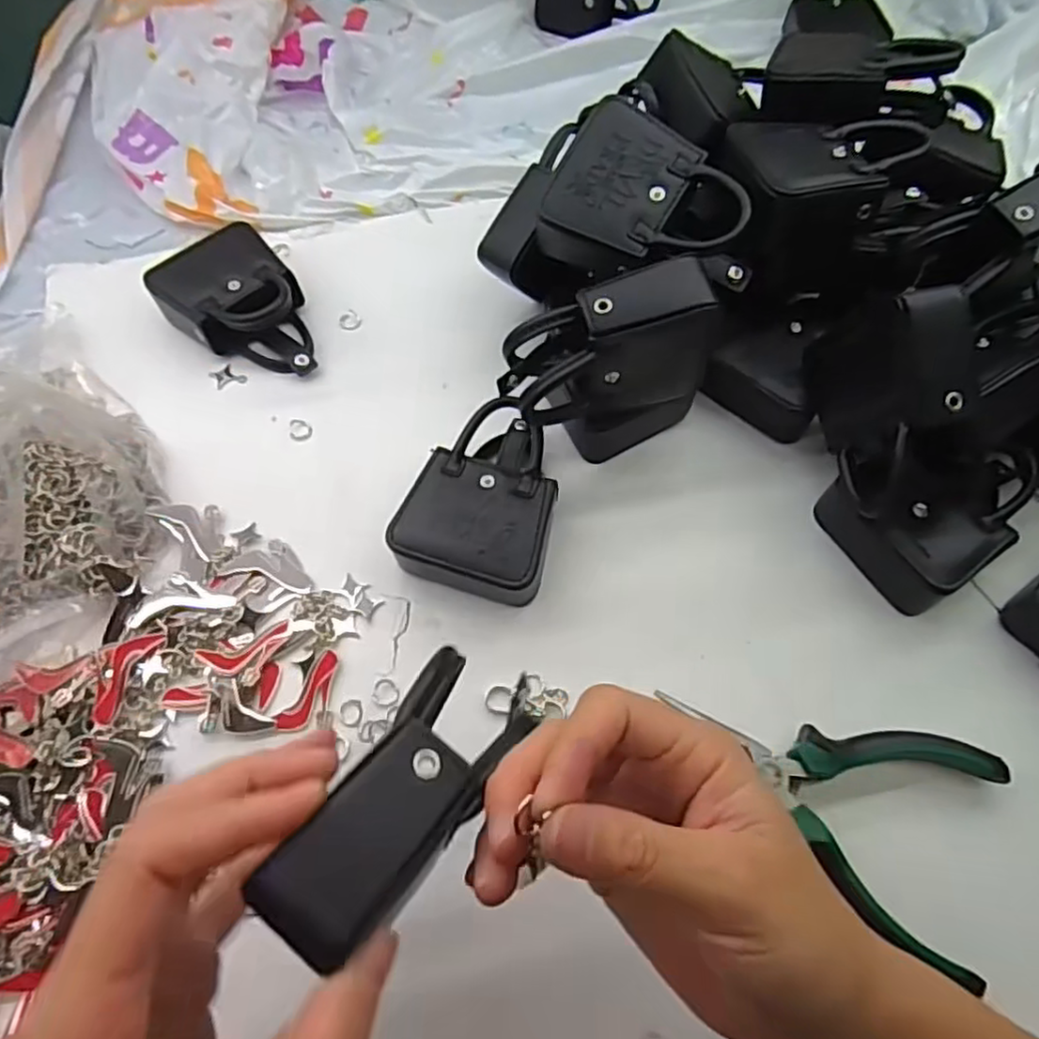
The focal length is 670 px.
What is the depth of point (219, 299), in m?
0.397
